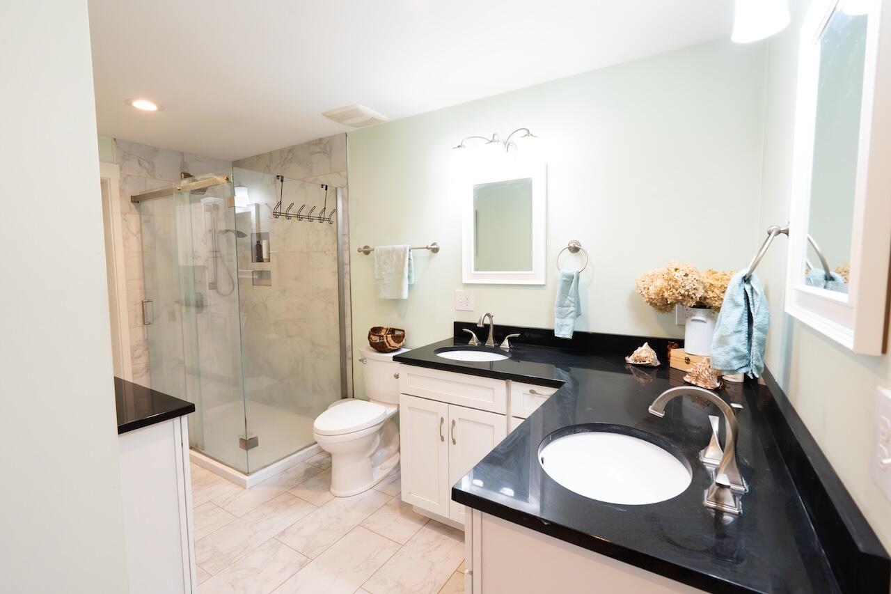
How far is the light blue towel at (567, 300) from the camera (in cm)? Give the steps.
Edge pixels: (567, 271), (567, 339)
Real span ≈ 36.6 cm
Apparent span = 339 - 271 = 68 px
Focal length ≈ 400 px
Distance = focal length * real span / apparent span = 400 * 36.6 / 68 = 215.3 cm
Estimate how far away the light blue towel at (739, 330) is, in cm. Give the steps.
Edge pixels: (746, 269), (733, 374)
Real span ≈ 29.9 cm
Apparent span = sqrt((746 - 733)^2 + (374 - 269)^2) = 106 px
Distance = focal length * real span / apparent span = 400 * 29.9 / 106 = 112.8 cm
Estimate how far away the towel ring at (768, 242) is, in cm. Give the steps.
Edge pixels: (746, 276), (833, 277)
Real span ≈ 24.0 cm
Apparent span = sqrt((833 - 746)^2 + (277 - 276)^2) = 87 px
Distance = focal length * real span / apparent span = 400 * 24.0 / 87 = 110.3 cm
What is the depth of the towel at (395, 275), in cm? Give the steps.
Edge pixels: (393, 245), (393, 299)
Real span ≈ 38.1 cm
Apparent span = 299 - 245 = 54 px
Distance = focal length * real span / apparent span = 400 * 38.1 / 54 = 282.2 cm
